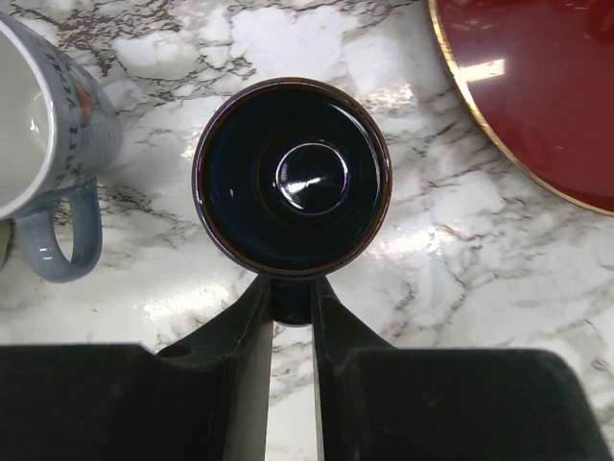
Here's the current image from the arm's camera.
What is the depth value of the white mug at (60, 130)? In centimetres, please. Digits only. 11.4
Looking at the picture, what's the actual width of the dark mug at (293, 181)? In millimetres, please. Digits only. 62
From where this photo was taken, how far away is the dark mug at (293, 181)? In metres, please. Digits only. 0.147
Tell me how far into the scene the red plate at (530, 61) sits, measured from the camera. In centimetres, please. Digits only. 20.3
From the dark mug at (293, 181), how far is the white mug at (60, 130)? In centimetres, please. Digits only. 7.8
